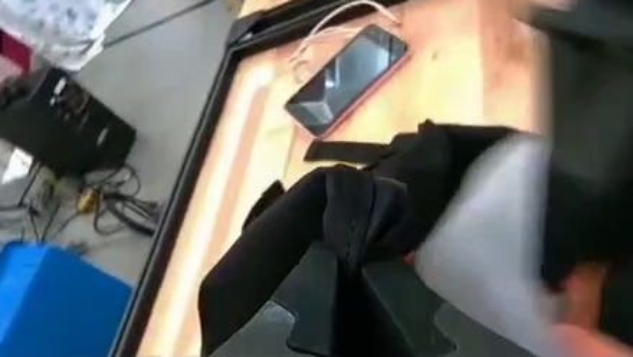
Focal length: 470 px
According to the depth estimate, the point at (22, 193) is 2.7m from the camera.
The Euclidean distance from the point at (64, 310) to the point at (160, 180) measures 0.9m.
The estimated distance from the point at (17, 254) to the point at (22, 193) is 1.6m.
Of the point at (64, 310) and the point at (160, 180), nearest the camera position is the point at (64, 310).
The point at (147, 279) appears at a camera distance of 0.5m.
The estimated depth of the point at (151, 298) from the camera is 0.5m.
